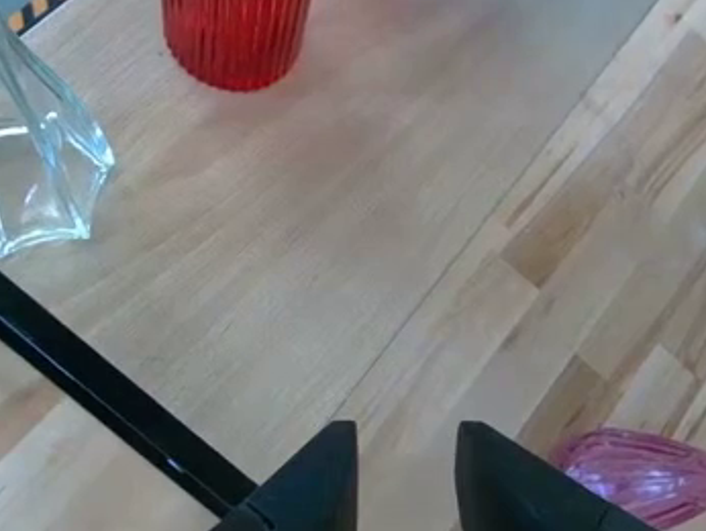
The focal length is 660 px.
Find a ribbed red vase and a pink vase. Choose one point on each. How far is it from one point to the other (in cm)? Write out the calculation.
Ribbed red vase: pixel (235, 5), depth ≈ 24.1 cm
Pink vase: pixel (647, 472), depth ≈ 35.4 cm
Gap in the image plane ≈ 28.0 cm
Depth gap = 35.4 - 24.1 = 11.3 cm
Total distance = √(gap in the image plane² + depth gap²) = √(28.0² + 11.3²) = 30.2 cm
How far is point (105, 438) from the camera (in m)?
0.374
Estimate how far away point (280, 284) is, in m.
0.265
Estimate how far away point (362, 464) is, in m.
0.402
